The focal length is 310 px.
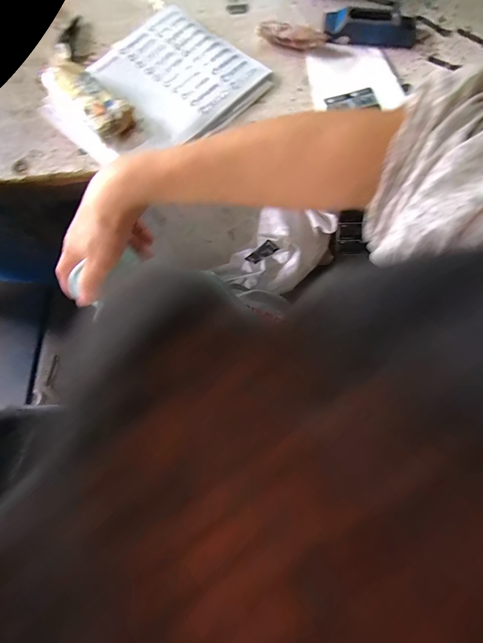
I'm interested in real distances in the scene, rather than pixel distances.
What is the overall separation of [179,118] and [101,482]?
2.176ft

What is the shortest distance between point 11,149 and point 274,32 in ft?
1.33

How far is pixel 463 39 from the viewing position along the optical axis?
457 mm

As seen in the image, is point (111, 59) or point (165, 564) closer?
point (111, 59)

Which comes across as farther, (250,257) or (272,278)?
(272,278)

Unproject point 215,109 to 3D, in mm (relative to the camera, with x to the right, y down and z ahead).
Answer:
(-35, -287, 425)

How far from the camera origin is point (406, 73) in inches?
17.75

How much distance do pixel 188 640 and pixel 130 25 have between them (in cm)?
101.6

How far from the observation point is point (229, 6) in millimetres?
492

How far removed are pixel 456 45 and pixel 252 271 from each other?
44.1 centimetres

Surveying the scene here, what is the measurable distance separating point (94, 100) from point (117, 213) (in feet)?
0.90

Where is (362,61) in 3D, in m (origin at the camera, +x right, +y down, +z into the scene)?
(0.172, -0.370, 0.447)

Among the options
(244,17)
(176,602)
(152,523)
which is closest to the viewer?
(244,17)

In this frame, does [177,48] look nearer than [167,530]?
Yes

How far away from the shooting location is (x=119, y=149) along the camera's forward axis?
40.4 centimetres

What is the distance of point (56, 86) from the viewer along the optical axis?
41.7cm

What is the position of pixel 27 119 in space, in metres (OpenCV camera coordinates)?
(-0.301, -0.284, 0.442)

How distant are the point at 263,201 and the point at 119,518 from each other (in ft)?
2.18

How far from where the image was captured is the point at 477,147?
0.16 meters

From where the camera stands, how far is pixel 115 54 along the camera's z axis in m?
0.45

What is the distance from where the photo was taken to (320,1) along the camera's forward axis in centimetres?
49.0

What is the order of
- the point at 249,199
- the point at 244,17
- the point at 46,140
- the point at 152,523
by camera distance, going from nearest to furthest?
the point at 249,199, the point at 46,140, the point at 244,17, the point at 152,523

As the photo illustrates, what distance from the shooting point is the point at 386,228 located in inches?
8.11
